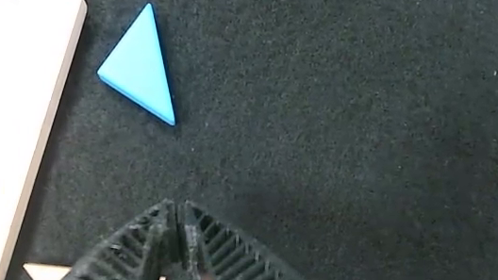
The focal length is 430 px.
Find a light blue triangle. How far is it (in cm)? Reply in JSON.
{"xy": [140, 70], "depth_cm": 15.9}
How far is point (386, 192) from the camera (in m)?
0.166
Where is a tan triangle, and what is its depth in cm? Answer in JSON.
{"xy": [47, 275], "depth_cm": 14.8}
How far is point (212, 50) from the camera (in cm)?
17.0
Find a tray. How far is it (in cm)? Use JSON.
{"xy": [28, 98], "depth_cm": 15.6}
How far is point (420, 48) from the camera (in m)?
0.176
